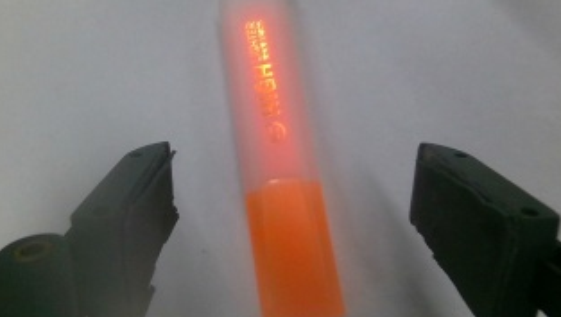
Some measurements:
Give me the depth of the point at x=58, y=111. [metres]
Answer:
I'd say 0.150 metres.
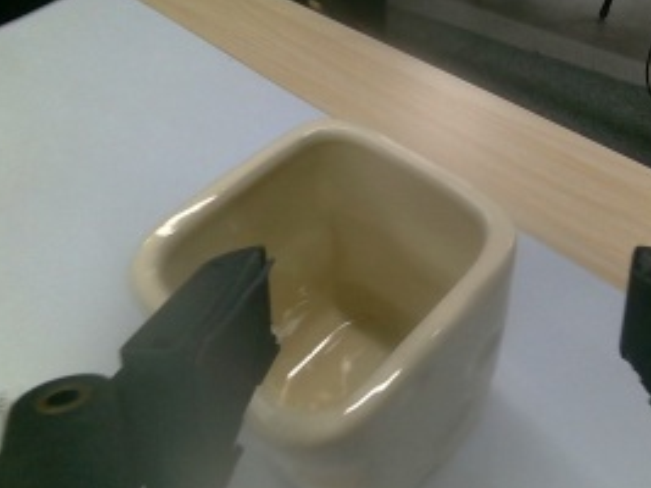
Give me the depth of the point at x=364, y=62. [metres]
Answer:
I'd say 0.400 metres.
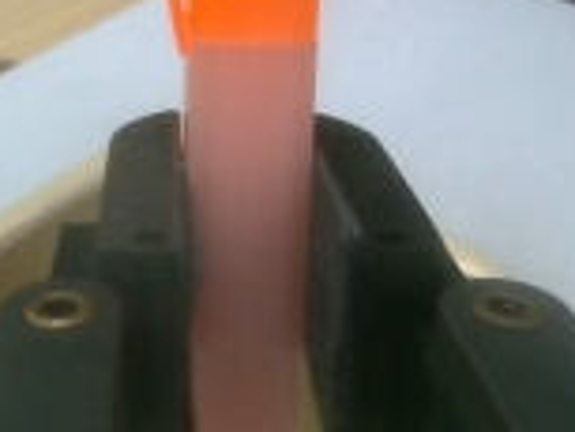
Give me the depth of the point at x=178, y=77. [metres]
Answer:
I'd say 0.350 metres.
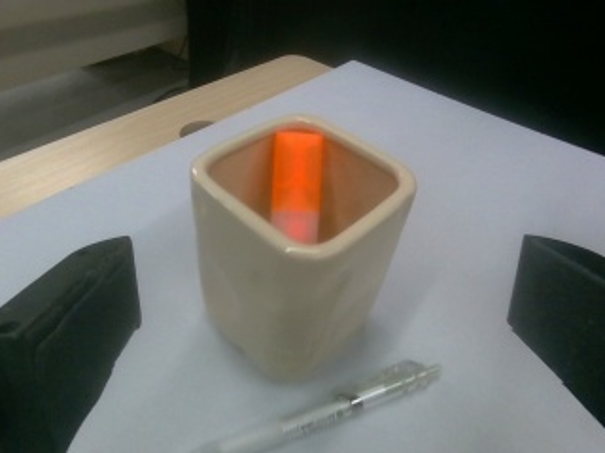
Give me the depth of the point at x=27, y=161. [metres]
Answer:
I'd say 0.362 metres.
